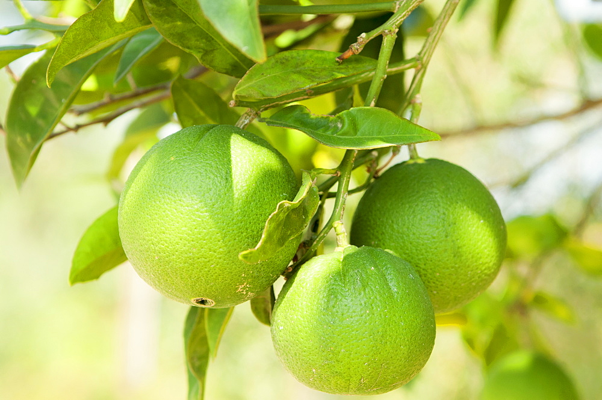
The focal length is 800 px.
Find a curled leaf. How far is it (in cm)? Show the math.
Pixel: (285, 223)
Edges: (250, 263), (316, 187)
Apparent size = √((316 − 250)² + (263 − 187)²) = 101 px
Real size ≈ 3.7 cm
Depth = focal length × real size / apparent size = 800 × 3.7 / 101 = 29.3 cm
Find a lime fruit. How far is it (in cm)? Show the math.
Pixel: (205, 213)
Edges: (178, 300), (232, 127)
Apparent size = √((232 − 178)² + (300 − 127)²) = 181 px
Real size ≈ 6.9 cm
Depth = focal length × real size / apparent size = 800 × 6.9 / 181 = 30.5 cm
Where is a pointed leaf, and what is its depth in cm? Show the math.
Pixel: (353, 127)
Edges: (259, 120), (440, 138)
Apparent size = √((440 − 259)² + (138 − 120)²) = 182 px
Real size ≈ 7.2 cm
Depth = focal length × real size / apparent size = 800 × 7.2 / 182 = 31.6 cm
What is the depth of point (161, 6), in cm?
32.1
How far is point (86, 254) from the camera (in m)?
0.387
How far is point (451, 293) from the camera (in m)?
0.349
